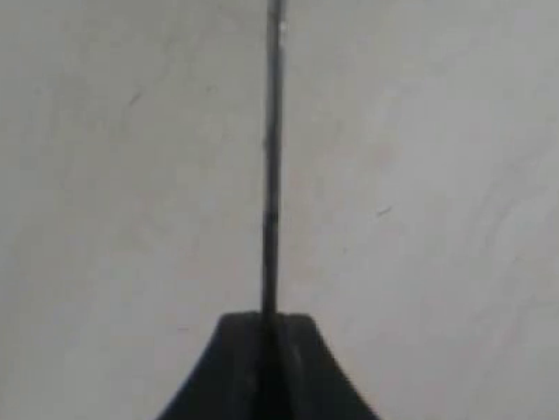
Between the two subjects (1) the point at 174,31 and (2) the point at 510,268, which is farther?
(2) the point at 510,268

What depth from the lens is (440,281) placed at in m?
0.221

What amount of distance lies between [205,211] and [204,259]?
0.015 metres

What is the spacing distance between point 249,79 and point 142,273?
68 mm

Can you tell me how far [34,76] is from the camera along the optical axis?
0.654 feet

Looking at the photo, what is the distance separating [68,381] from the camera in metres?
0.217

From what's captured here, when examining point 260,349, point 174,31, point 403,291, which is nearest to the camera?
point 260,349

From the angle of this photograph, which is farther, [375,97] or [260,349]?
[375,97]

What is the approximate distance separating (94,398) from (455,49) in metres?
0.154

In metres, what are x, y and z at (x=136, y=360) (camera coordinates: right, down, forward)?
(-0.045, 0.047, 0.218)

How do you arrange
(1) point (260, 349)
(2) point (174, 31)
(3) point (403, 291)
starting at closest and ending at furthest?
(1) point (260, 349), (2) point (174, 31), (3) point (403, 291)

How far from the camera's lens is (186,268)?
0.701ft

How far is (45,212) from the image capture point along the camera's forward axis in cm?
20.7

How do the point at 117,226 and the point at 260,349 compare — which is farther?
the point at 117,226

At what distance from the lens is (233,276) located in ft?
0.706

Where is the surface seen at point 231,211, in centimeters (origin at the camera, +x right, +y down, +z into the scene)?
(-1.5, 0.0, 21.1)

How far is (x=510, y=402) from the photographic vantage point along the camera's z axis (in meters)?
0.230

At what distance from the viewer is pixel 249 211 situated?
21.2 centimetres

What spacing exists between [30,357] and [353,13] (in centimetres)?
14.4

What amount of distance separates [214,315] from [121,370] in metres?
0.034

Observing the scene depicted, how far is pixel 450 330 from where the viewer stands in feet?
0.735

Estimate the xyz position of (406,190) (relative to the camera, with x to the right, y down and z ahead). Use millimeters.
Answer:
(39, -6, 215)
